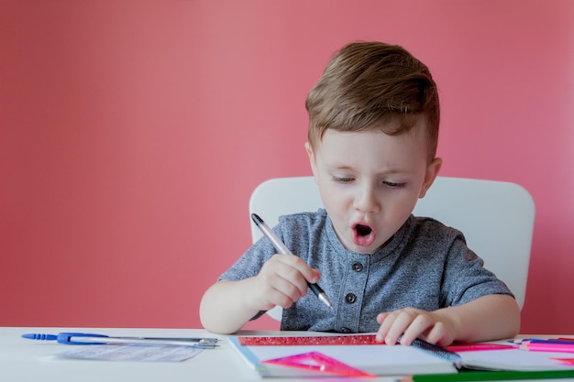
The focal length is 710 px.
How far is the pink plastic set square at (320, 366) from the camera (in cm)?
61.3
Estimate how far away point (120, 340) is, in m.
0.76
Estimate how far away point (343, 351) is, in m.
0.65
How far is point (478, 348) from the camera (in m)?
0.78
